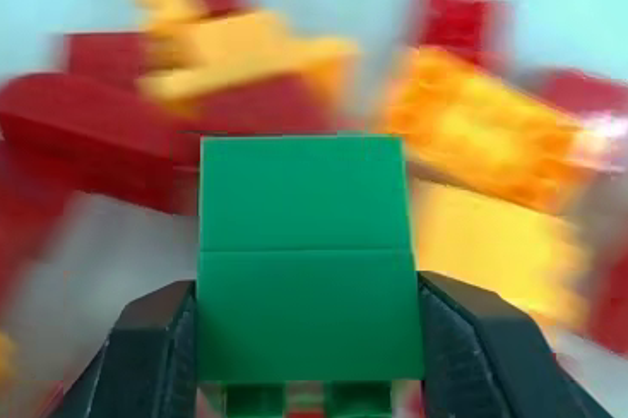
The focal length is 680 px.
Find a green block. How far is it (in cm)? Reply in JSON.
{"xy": [308, 281], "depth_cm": 9.6}
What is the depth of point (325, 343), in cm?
9.3
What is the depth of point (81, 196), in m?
0.188
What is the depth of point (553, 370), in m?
0.070
